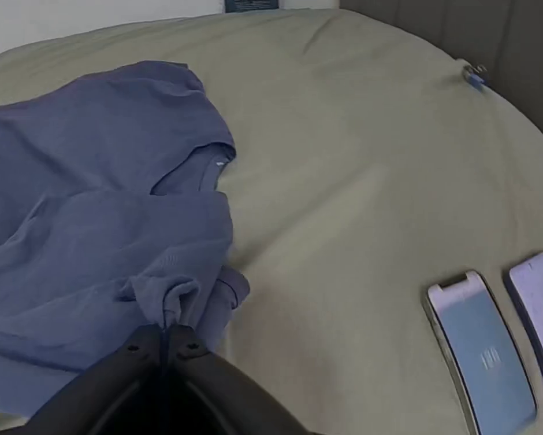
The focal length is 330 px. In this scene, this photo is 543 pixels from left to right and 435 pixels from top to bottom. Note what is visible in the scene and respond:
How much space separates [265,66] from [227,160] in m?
0.251

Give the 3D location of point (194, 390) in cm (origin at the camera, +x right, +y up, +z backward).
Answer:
(-1.7, -4.4, -7.5)

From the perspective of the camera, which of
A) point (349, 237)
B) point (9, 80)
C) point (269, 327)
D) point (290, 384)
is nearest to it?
point (290, 384)

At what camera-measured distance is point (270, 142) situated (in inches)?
14.02

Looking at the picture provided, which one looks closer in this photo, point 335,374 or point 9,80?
point 335,374

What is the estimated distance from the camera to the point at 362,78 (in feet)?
1.522

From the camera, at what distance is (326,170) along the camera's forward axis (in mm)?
330

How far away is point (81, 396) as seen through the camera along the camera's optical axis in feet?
0.201

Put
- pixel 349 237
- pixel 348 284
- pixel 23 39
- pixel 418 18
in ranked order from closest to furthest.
pixel 348 284
pixel 349 237
pixel 418 18
pixel 23 39

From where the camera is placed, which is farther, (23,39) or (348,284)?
(23,39)

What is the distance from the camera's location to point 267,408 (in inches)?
2.74

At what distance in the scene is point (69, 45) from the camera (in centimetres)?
61.8

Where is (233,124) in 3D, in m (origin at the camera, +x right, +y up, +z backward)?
(-0.042, 0.109, -0.375)

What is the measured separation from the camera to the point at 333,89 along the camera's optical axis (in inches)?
17.31

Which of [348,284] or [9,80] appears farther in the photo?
[9,80]

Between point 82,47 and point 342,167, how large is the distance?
25.97 inches

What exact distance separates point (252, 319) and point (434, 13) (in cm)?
66.9

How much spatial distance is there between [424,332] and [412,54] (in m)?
0.489

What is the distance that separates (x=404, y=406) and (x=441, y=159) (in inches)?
10.44

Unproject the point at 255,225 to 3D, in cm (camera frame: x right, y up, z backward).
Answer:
(-1.3, -0.7, -28.1)

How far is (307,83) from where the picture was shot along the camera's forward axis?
45.3 centimetres

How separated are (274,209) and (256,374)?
143 mm

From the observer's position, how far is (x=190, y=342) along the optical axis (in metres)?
0.096
